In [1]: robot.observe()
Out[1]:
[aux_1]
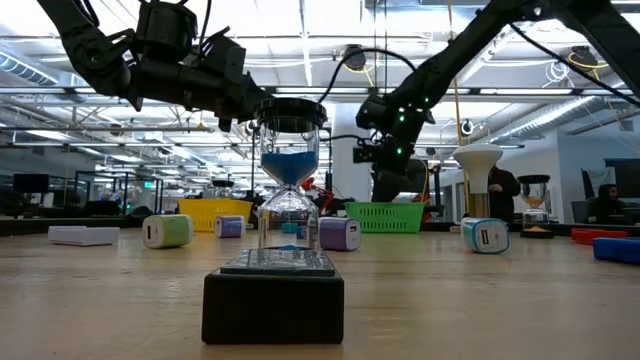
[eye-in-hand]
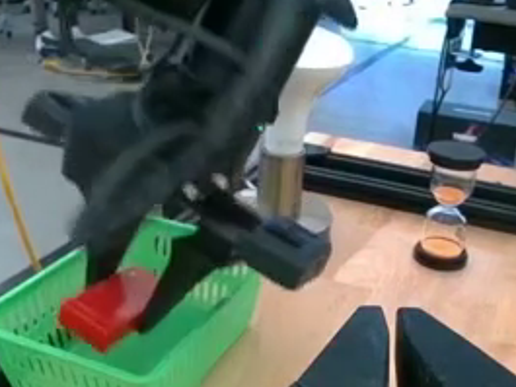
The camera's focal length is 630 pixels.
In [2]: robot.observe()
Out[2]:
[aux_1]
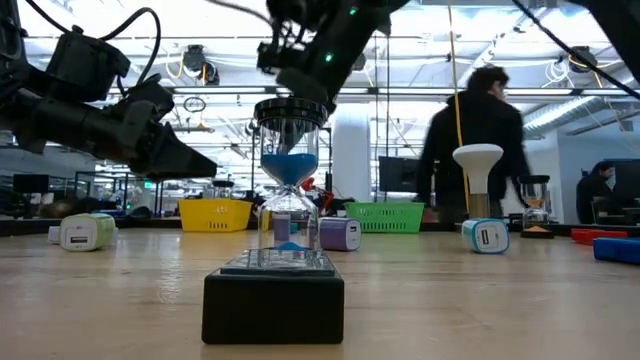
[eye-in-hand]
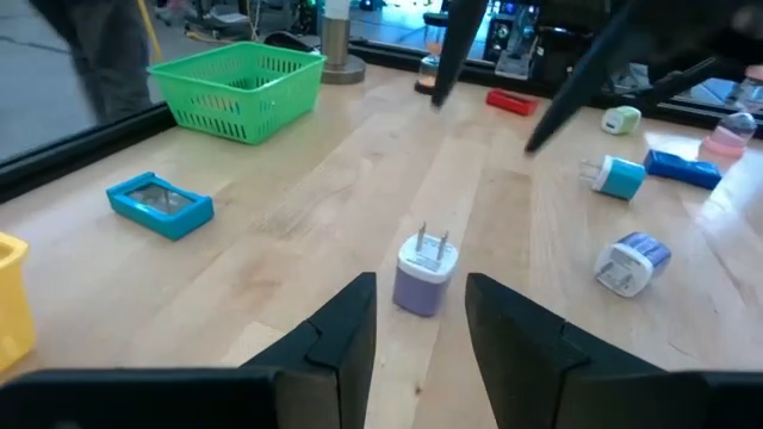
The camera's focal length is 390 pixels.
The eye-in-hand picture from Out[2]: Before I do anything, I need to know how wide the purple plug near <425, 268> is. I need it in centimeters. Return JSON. {"value_cm": 2.8}
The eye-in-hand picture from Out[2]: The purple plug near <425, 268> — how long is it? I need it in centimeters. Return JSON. {"value_cm": 4.4}
